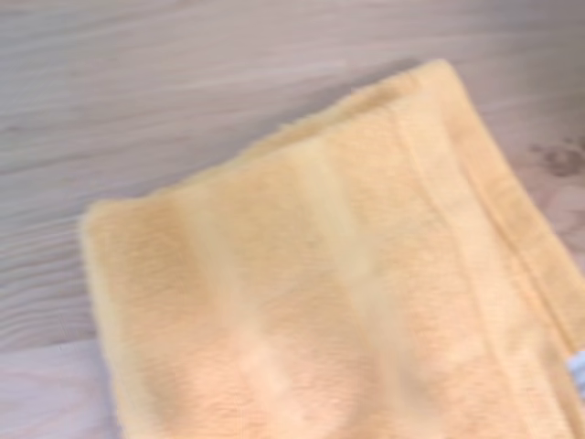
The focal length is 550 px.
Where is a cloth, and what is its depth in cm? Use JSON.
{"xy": [320, 294], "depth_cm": 22.7}
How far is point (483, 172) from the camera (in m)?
0.250
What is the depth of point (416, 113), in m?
0.253
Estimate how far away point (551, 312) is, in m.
0.234
